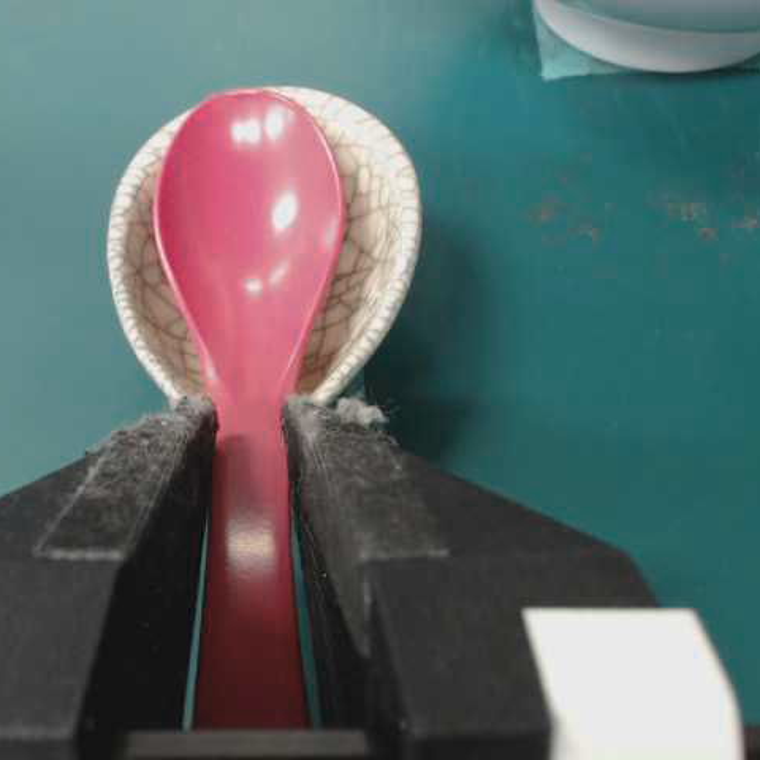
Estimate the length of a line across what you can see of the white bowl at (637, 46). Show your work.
Actual size ~ 4.9 cm
Opposite edges: (549, 28), (752, 55)
Apparent size = sqrt((752 - 549)**2 + (55 - 28)**2) = 205 px
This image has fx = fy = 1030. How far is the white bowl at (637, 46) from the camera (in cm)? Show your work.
Distance = focal length * actual size / apparent size = 1030 * 4.9 / 205 = 24.6 cm
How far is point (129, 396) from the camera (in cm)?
21.7
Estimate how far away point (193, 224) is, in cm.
20.1
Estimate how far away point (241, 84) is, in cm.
27.4
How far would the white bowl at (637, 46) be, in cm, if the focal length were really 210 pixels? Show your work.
Distance = focal length * actual size / apparent size = 210 * 4.9 / 205 = 5.0 cm
